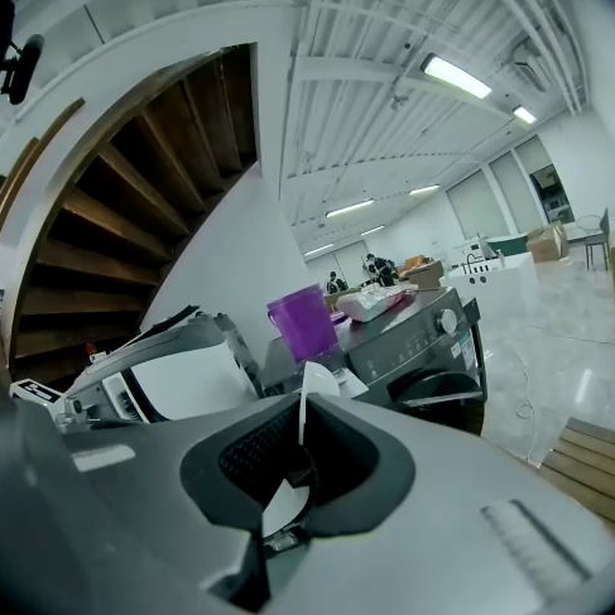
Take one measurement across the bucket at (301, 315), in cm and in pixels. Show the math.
Real size ≈ 13.2 cm
Edge pixels: (282, 333), (329, 314)
Size in pixels = √((329 − 282)² + (333 − 314)²) = 51 px
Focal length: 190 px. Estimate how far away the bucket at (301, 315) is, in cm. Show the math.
Depth = focal length × real size ÷ size in pixels = 190 × 13.2 ÷ 51 = 49.2 cm
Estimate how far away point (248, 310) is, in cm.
177.9
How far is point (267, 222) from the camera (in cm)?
186.0
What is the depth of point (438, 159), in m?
2.94
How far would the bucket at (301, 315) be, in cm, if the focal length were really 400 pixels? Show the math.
Depth = focal length × real size ÷ size in pixels = 400 × 13.2 ÷ 51 = 103.5 cm
